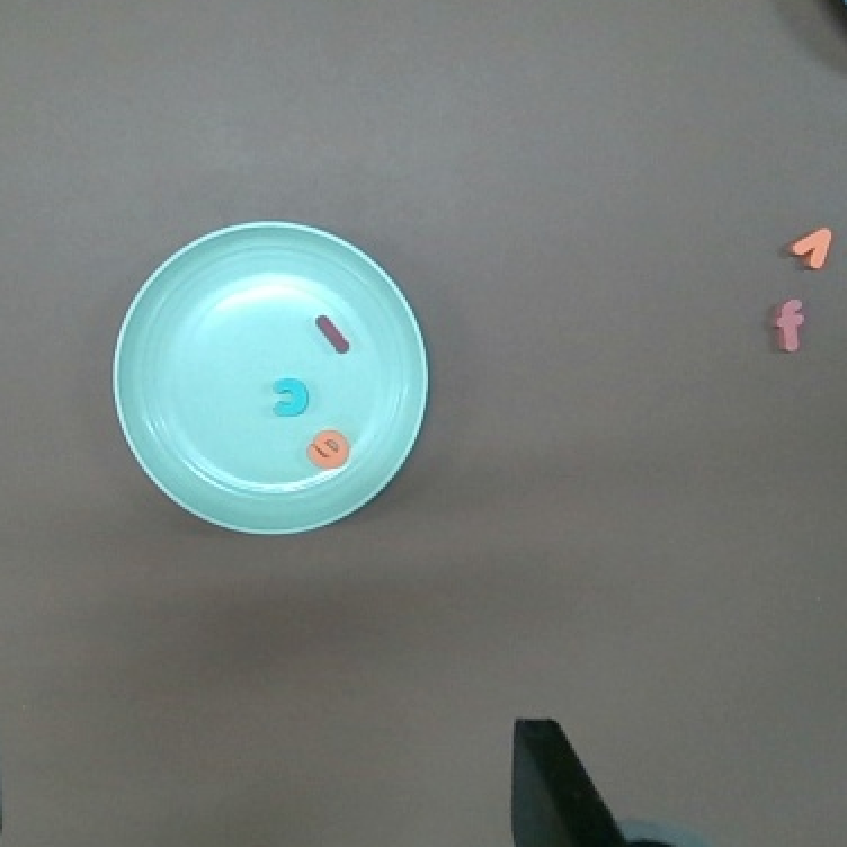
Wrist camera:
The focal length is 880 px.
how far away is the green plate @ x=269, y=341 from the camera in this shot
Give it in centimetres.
It's roughly 56.5 centimetres from the lens.

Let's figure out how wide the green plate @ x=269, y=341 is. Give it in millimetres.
Best guess: 196 millimetres.

